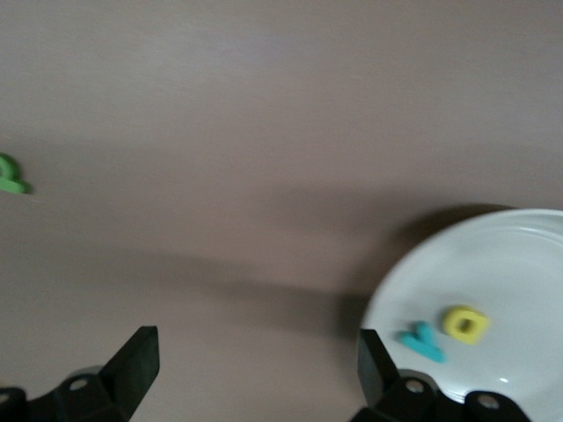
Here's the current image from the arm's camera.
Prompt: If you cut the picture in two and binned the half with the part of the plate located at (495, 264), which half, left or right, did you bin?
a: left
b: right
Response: b

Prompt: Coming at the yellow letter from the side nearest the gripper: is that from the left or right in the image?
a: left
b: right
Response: a

